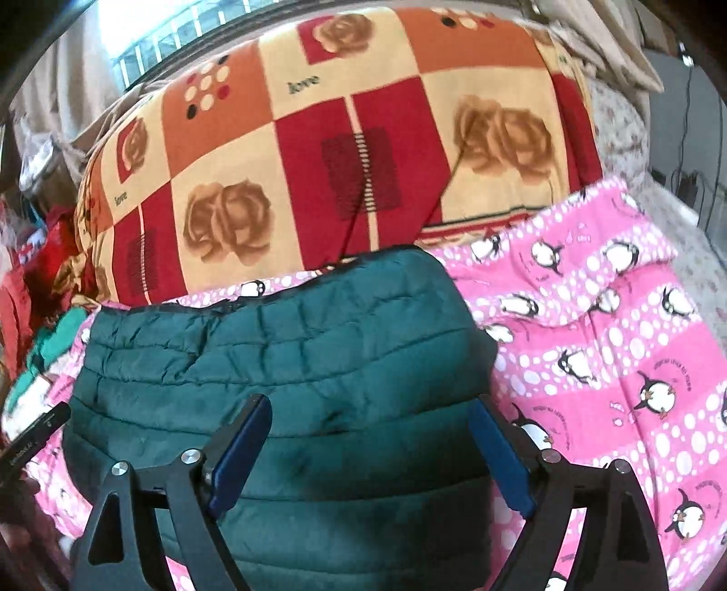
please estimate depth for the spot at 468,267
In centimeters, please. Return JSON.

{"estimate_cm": 37.9}

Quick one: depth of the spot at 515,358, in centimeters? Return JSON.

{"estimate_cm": 27.2}

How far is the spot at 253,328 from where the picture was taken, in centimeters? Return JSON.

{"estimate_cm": 23.0}

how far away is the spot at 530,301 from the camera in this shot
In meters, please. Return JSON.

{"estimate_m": 0.306}

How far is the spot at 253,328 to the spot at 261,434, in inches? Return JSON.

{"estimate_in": 5.7}

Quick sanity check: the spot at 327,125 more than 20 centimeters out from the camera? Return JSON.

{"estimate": true}

